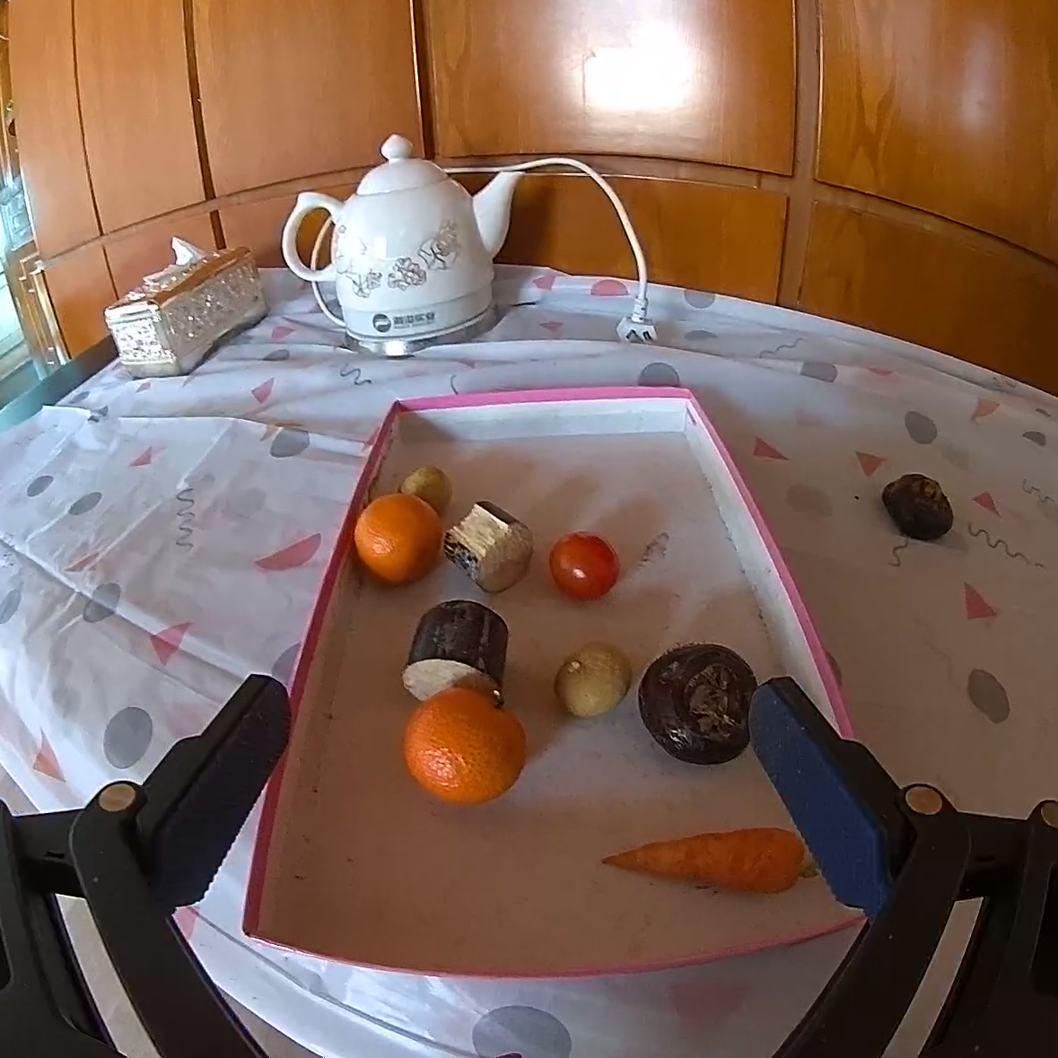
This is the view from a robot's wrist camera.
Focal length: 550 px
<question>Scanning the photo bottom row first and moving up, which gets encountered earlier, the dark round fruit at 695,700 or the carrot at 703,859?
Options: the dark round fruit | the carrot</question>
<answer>the carrot</answer>
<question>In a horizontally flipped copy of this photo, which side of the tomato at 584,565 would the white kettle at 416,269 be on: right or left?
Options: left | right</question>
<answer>right</answer>
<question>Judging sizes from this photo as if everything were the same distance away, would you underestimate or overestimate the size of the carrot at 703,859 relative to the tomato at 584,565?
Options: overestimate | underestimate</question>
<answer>overestimate</answer>
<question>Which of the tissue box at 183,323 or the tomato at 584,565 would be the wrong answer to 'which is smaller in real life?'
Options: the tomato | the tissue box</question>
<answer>the tissue box</answer>
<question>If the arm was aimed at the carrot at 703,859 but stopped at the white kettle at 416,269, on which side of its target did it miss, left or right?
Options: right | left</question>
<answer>left</answer>
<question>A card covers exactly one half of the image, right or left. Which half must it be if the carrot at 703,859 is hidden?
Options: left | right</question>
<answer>right</answer>
